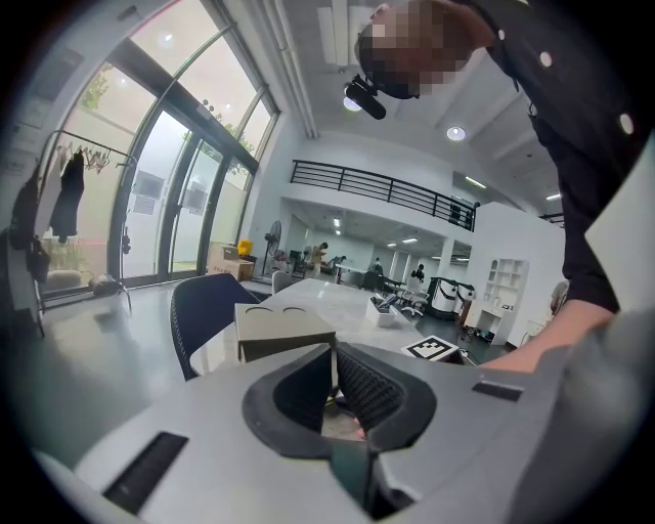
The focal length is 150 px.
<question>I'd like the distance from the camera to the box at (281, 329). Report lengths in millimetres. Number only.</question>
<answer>349</answer>
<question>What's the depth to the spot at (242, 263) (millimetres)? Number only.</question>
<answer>2459</answer>
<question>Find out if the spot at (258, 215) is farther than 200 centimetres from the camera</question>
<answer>yes</answer>
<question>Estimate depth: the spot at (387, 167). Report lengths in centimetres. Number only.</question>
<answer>403.3</answer>
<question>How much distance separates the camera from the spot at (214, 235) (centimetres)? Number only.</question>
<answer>260.5</answer>
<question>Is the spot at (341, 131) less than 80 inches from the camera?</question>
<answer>no</answer>
